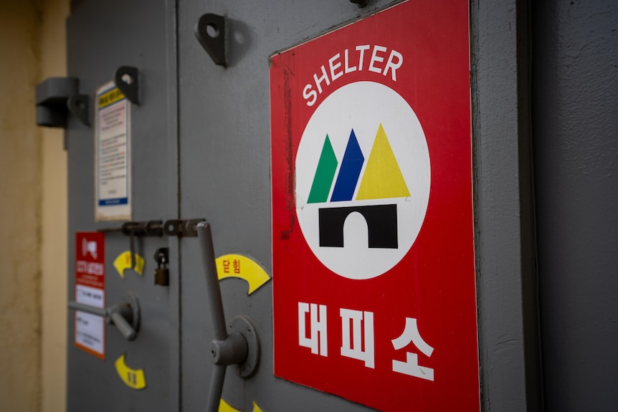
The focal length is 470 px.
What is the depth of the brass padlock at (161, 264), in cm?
105.1
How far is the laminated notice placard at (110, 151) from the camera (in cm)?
129.3
